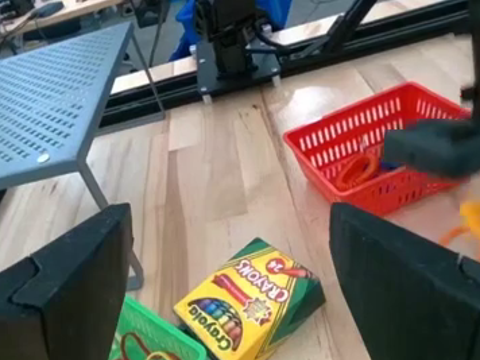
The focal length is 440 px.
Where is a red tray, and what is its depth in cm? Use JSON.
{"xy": [347, 134], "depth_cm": 46.0}
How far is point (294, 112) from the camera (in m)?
0.576
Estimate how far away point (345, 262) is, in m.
0.096
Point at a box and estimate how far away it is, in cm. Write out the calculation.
Position in the image: (258, 298)
Edge pixels: (216, 272), (284, 340)
Size in pixels = sqrt((284 - 216)**2 + (340 - 272)**2) = 96 px
Physical size ~ 7.4 cm
Depth = focal length * physical size / size in pixels = 440 * 7.4 / 96 = 33.9 cm
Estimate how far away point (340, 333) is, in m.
0.321
